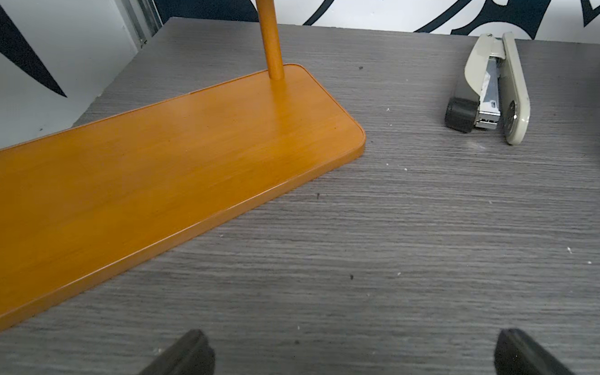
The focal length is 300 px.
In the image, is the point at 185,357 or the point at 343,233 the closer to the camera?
the point at 185,357

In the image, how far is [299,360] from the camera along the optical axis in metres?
0.16

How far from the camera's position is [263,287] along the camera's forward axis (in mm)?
182

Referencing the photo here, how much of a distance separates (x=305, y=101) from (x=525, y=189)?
18.8cm

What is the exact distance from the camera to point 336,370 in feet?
0.50

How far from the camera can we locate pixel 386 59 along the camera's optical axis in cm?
33.5

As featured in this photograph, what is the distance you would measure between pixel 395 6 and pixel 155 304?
1.273ft

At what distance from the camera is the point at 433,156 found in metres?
0.23

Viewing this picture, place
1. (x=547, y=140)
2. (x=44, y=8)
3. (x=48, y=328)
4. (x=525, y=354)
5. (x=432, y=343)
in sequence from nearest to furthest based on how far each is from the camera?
(x=525, y=354), (x=432, y=343), (x=48, y=328), (x=547, y=140), (x=44, y=8)

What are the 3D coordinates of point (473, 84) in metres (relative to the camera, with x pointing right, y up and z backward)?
(0.147, 0.082, -0.234)

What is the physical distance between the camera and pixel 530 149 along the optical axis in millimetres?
228

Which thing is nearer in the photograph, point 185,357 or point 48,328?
point 185,357

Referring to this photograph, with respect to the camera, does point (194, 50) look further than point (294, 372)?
Yes

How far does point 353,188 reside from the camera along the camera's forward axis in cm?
21.9

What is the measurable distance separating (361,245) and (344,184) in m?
0.05

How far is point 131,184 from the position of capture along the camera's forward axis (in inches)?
8.87

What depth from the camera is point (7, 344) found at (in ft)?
0.59

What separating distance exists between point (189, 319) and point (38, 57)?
291 mm

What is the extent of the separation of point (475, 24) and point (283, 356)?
42.5 centimetres

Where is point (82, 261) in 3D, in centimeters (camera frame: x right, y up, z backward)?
(-11.8, -3.8, -19.2)

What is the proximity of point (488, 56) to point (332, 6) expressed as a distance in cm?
20.9

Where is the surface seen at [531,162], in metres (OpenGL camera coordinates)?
(0.187, 0.019, -0.219)

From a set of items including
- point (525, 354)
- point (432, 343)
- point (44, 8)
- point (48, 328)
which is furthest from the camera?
point (44, 8)
